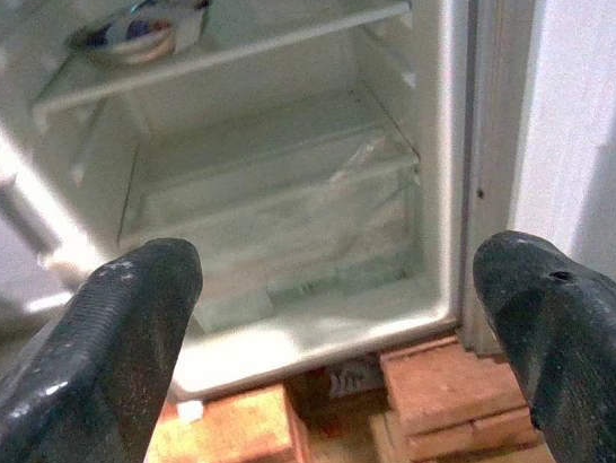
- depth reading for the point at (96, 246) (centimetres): 47.8
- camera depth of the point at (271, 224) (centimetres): 56.2
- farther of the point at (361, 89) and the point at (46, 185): point at (361, 89)
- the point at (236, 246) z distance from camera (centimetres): 57.2
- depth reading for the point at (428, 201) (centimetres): 50.8
